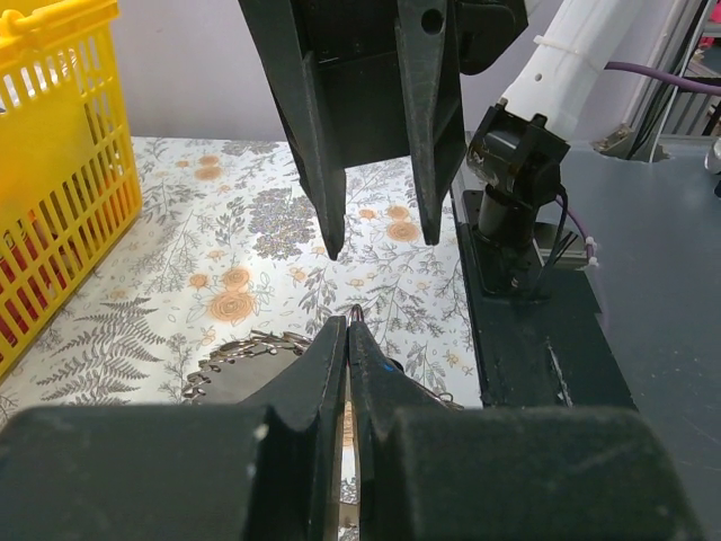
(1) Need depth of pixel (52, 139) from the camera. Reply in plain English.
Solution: From the lens, pixel (52, 139) is about 378 millimeters away.
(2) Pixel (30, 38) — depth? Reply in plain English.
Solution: The distance from the camera to pixel (30, 38) comes out to 326 millimeters.
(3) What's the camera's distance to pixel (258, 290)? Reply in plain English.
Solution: The camera is separated from pixel (258, 290) by 456 millimeters.
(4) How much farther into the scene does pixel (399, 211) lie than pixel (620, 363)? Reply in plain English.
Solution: With pixel (620, 363) set to zero depth, pixel (399, 211) sits at 179 millimeters.
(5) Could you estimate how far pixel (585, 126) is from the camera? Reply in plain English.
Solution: The camera is separated from pixel (585, 126) by 703 millimeters.
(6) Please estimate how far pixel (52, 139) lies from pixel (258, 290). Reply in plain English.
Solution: The distance separating pixel (52, 139) and pixel (258, 290) is roughly 225 millimeters.
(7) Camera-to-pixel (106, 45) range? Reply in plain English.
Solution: The range from the camera to pixel (106, 45) is 427 millimeters.
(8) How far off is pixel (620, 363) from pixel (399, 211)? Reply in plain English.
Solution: Between pixel (399, 211) and pixel (620, 363), the distance is 298 millimeters.
